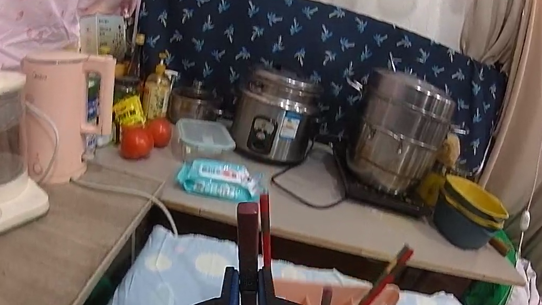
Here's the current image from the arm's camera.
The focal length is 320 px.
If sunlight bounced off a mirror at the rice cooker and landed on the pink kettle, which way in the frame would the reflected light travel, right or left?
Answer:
left
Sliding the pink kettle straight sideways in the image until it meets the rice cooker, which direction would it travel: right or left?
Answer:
right
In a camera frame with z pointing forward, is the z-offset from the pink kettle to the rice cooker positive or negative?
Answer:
positive
